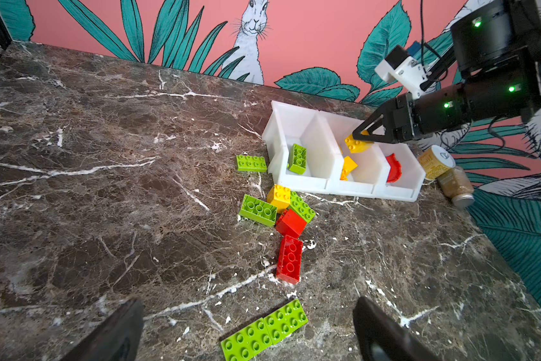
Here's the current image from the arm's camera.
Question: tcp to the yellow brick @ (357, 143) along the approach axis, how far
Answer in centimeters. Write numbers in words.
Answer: Thirty-seven centimetres.

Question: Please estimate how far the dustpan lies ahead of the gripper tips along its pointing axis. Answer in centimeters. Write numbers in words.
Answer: Dustpan not visible.

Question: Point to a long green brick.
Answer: (264, 332)

